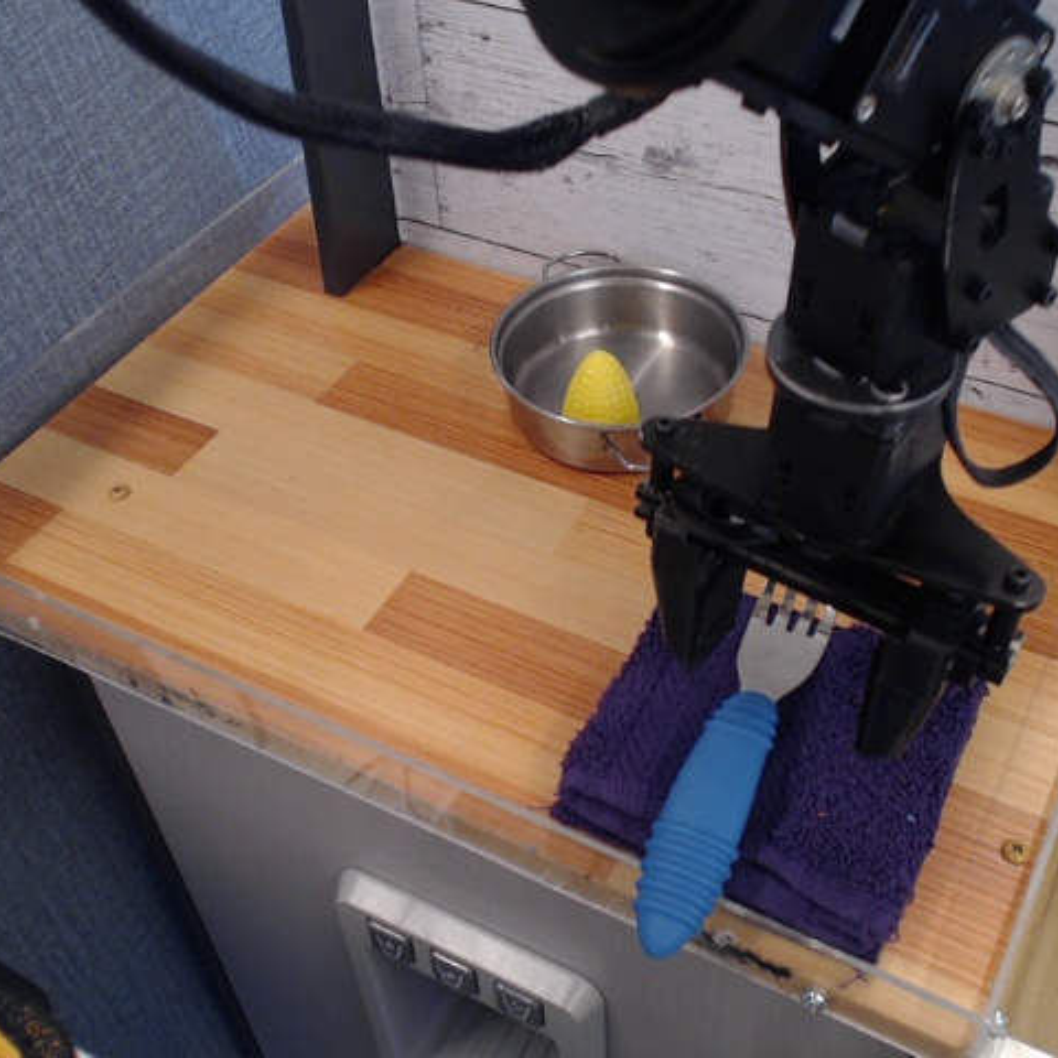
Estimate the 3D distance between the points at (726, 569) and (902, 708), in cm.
6.0
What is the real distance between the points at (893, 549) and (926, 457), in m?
0.026
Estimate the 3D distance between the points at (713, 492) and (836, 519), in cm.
4.1
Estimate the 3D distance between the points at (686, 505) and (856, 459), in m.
0.058
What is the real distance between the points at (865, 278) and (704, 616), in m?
0.119
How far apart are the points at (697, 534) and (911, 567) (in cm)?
5.6
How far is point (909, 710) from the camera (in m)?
0.321
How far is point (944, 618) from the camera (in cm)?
30.8
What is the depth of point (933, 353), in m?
0.276
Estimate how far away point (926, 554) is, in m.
0.303
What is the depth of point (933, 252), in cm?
25.3
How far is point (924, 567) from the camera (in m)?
0.300
